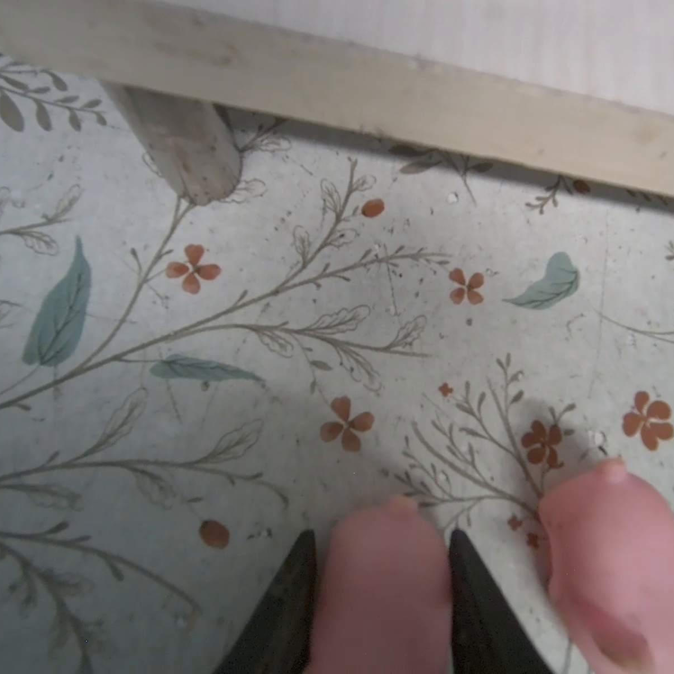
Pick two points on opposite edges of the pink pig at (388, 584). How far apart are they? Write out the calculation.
Physical size: about 2.9 cm
Edges: (318, 584), (450, 584)
Size in the image = 450 - 318 = 132 px
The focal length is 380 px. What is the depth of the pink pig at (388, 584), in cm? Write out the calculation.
Depth = focal length * physical size / size in the image = 380 * 2.9 / 132 = 8.3 cm
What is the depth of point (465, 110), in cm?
6.3
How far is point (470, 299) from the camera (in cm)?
12.0
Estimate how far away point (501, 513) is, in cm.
10.6
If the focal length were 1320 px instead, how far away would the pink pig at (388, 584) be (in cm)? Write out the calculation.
Depth = focal length * physical size / size in the image = 1320 * 2.9 / 132 = 29.0 cm
